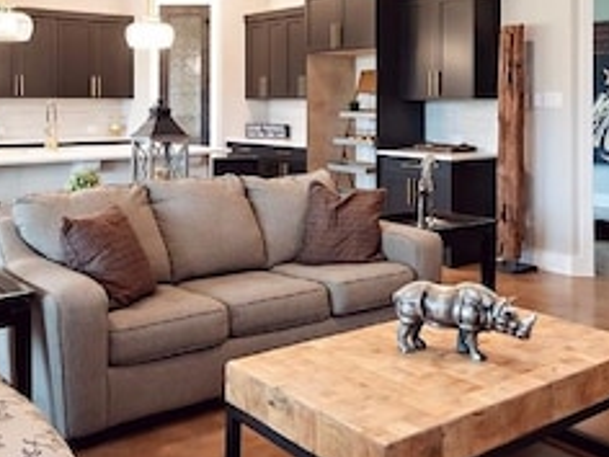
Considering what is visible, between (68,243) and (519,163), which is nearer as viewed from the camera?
(68,243)

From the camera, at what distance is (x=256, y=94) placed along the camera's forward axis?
8297mm

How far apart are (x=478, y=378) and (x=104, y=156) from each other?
4.13 metres

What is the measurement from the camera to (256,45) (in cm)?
821

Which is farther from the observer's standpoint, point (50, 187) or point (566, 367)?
point (50, 187)

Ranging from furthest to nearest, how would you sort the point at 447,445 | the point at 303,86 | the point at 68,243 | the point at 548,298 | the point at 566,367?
the point at 303,86 → the point at 548,298 → the point at 68,243 → the point at 566,367 → the point at 447,445

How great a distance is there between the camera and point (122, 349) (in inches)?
124

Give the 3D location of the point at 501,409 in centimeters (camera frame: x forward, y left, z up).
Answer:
(237, -57, -50)

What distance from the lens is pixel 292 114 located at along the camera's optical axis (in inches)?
328

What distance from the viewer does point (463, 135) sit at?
6677mm

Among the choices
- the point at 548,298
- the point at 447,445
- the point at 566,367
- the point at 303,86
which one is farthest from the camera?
the point at 303,86

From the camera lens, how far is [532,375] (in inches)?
101

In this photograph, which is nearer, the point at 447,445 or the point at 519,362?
the point at 447,445

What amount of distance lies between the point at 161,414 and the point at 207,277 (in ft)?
2.40

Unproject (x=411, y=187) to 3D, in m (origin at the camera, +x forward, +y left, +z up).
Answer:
(6.43, -0.87, 0.36)

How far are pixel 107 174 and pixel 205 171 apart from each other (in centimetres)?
138

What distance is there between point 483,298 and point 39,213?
197cm

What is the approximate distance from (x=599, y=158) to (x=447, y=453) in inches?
320

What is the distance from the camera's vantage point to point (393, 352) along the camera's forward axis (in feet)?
9.06

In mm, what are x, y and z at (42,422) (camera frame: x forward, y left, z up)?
(2210, 709, -508)

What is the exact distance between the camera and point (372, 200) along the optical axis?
4.23 m

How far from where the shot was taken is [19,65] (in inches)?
316

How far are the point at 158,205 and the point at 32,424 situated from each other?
179 centimetres
